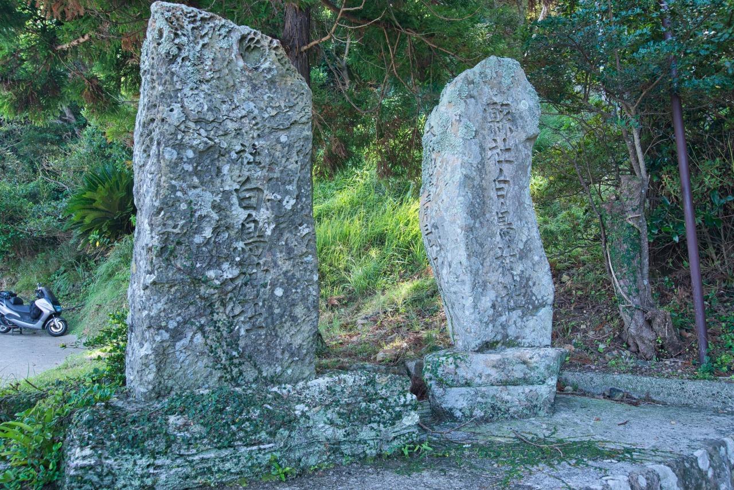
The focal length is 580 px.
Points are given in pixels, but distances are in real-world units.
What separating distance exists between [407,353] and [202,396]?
2.73m

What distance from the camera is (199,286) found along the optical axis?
2861mm

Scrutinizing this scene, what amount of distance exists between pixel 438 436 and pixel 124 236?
741 centimetres

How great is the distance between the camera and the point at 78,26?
5.12 metres

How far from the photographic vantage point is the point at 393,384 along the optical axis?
3.08 m

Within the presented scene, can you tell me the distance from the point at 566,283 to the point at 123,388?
4.78 metres

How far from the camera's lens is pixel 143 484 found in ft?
8.17

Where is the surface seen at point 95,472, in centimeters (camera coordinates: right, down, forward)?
(-114, 95, 242)

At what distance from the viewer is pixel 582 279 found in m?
6.17

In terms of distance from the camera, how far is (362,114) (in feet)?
19.2

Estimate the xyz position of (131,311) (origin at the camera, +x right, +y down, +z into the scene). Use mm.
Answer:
(-1200, 337, 2930)

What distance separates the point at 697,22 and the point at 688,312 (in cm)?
250

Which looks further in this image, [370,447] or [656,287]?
[656,287]

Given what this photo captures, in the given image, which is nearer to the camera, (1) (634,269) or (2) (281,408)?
(2) (281,408)

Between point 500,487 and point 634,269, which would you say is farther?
point 634,269

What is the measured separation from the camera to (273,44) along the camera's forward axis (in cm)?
314

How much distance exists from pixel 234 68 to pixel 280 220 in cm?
83

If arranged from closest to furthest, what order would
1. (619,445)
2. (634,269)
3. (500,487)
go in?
(500,487) → (619,445) → (634,269)

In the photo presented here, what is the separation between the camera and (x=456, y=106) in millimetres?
3744

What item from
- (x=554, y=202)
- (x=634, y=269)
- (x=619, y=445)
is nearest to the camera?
(x=619, y=445)

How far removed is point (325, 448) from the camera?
2.84 m

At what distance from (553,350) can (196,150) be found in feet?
7.94

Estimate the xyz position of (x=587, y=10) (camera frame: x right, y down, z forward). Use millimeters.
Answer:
(1806, -1924, 4719)
